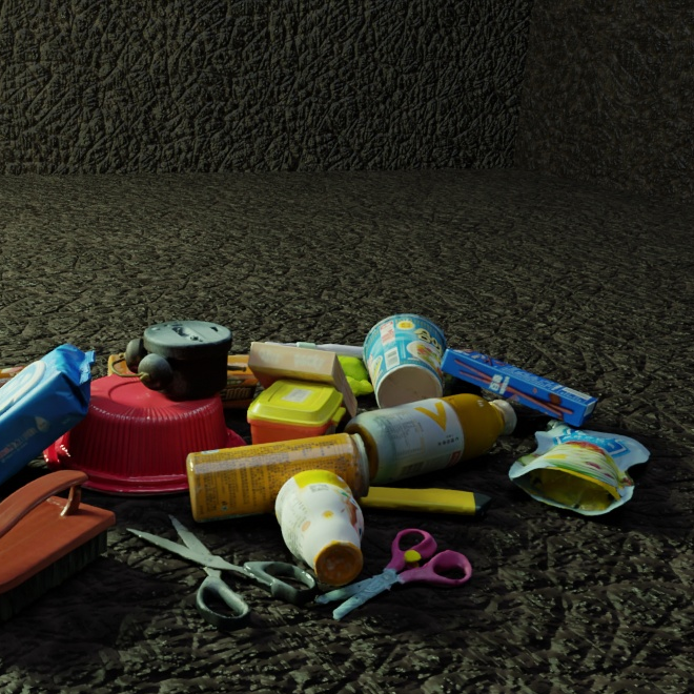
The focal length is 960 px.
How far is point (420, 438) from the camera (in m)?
0.883
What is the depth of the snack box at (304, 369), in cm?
96.7
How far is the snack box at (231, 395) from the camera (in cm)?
101.0
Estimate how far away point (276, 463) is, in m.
0.771
